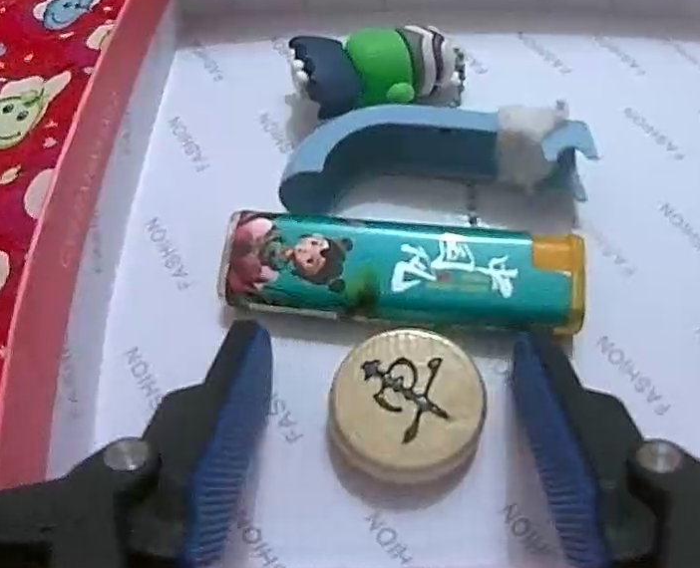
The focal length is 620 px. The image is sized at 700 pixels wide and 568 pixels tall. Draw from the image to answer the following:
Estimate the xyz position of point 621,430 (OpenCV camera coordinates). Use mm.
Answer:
(41, 24, 86)

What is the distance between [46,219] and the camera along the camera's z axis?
117 millimetres

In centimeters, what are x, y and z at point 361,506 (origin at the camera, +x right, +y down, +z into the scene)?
(0.2, 4.5, 11.8)

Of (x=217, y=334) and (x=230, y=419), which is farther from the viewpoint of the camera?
(x=217, y=334)

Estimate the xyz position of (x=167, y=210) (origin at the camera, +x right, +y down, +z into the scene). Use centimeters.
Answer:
(-4.8, -1.8, 15.4)

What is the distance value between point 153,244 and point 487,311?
0.273 ft

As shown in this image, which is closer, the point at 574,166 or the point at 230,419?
the point at 230,419

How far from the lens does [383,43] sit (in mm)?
153

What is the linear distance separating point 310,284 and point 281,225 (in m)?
0.016

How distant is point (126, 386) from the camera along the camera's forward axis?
0.132 meters

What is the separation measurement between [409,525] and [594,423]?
46mm

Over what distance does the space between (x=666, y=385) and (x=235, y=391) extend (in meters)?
0.092

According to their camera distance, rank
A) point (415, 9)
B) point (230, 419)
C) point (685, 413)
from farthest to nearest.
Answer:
point (415, 9) > point (685, 413) > point (230, 419)

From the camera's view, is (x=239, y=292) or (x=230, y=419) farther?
(x=239, y=292)

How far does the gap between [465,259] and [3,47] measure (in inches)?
7.94

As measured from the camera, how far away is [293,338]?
13.6 centimetres

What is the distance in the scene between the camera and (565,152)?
136mm

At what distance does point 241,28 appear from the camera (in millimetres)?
185

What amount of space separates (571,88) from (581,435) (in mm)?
120

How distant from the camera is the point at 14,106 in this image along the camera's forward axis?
18.1 centimetres

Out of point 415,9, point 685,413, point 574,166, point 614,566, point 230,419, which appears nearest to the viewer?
point 614,566

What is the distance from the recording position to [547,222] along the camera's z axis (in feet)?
0.479

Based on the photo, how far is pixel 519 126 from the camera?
135 mm
